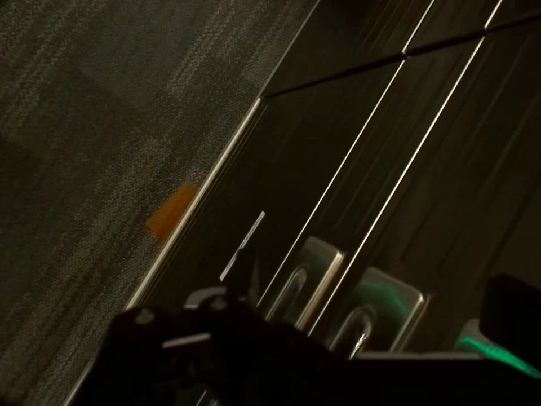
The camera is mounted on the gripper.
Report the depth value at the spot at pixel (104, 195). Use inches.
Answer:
34.9 in
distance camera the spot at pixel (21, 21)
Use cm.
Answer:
78.3 cm
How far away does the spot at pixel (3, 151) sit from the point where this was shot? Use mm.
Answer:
814 mm
